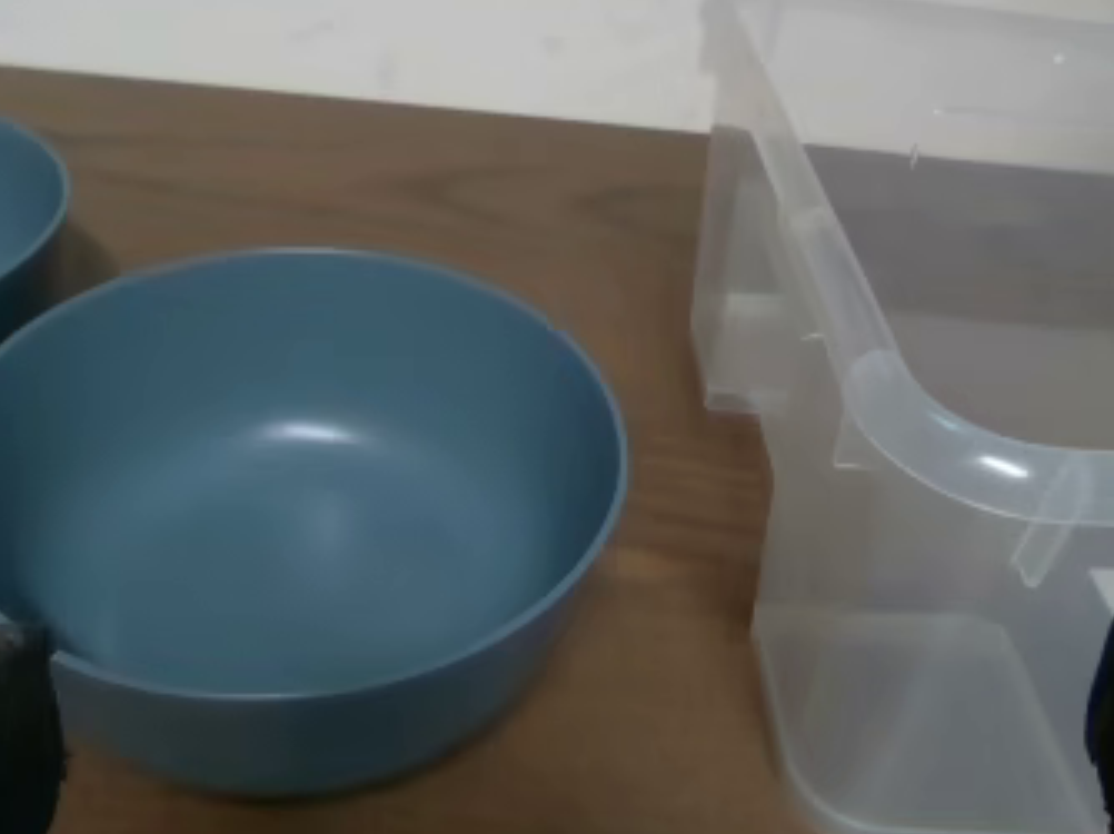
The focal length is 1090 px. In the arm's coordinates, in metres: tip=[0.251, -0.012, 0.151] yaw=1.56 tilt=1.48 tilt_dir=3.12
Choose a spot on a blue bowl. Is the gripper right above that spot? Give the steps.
Blue bowl: at (275, 475)
Spot straight below the gripper: below the picture
Gap right in the picture ≈ -0.068 m
Gap up in the picture ≈ 0.197 m
Picture right, in the arm's axes = (cos(yaw), sin(yaw)) = (cos(1.56), sin(1.56)) = (0.011, 1.000)
Picture up, in the arm's axes = (-sin(yaw), cos(yaw)) = (-1.000, 0.011)
Move = gap right · picture right + gap up · picture up = -0.068 · (0.011, 1.000) + 0.197 · (-1.000, 0.011) = (-0.198, -0.066) m
Goal = tip + move = (0.251, -0.012) + (-0.198, -0.066) = (0.053, -0.078) m
Distance to move = √((-0.198)² + (-0.066)²) = 0.209 m
Lined up (within 0.02 m)? 0.209 ≥ 0.02, so no
